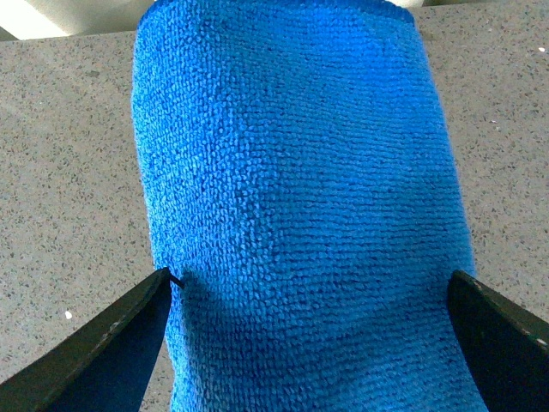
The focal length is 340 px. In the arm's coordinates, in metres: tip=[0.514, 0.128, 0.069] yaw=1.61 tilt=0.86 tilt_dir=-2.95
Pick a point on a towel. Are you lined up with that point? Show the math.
Towel: pixel (300, 215)
Going straight down, the gripper lands at: (303, 283)
Error right in the image ~ 0.001 m
Error up in the image ~ 0.016 m
Image right, in the arm's axes = (cos(yaw), sin(yaw)) = (cos(1.61), sin(1.61)) = (-0.039, 0.999)
Image up, in the arm's axes = (-sin(yaw), cos(yaw)) = (-0.999, -0.039)
Move = error right * image right + error up * image up = 0.001 * (-0.039, 0.999) + 0.016 * (-0.999, -0.039) = (-0.016, 0.000) m
New position = tip + move = (0.514, 0.128) + (-0.016, 0.000) = (0.498, 0.128) m
Distance to move = sqrt((-0.016)**2 + 0.000**2) = 0.016 m
Lined up (within 0.02 m)? 0.016 < 0.02, so yes
